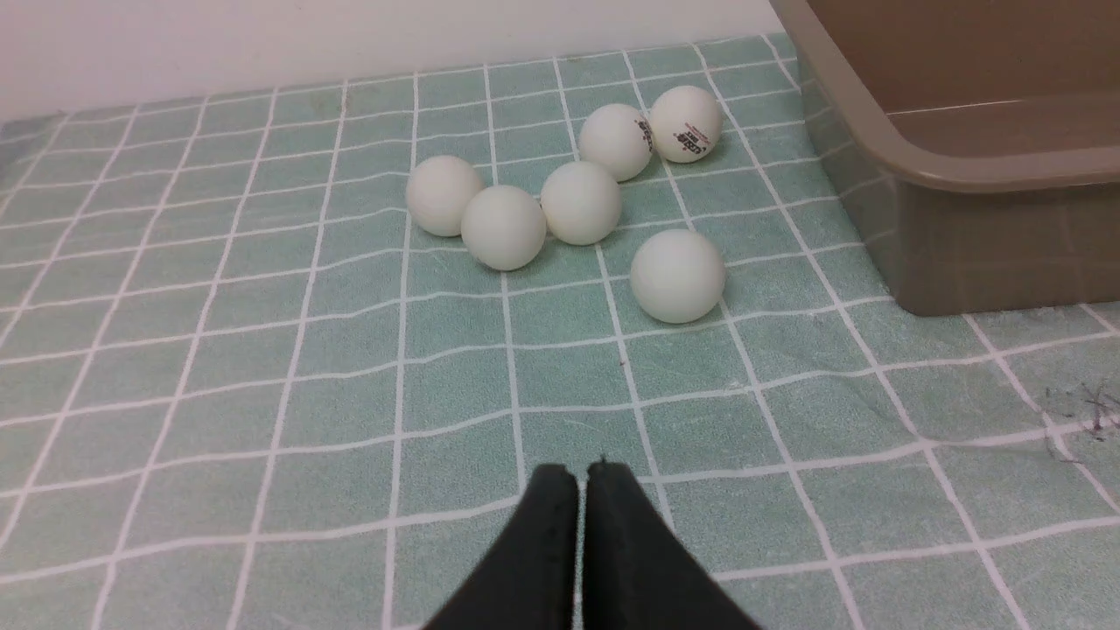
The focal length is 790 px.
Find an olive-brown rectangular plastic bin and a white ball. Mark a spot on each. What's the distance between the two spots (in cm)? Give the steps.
Olive-brown rectangular plastic bin: at (962, 88), depth: about 45.3 cm
White ball: at (678, 274), depth: about 32.0 cm
Difference across the image: about 21.4 cm
Depth difference = 45.3 - 32.0 = 13.3 cm
Distance = sqrt(difference across the image^2 + depth difference^2) = sqrt(21.4^2 + 13.3^2) = 25.2 cm
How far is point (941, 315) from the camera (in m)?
0.33
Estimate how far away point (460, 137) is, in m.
0.47
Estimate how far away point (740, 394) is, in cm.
30.6
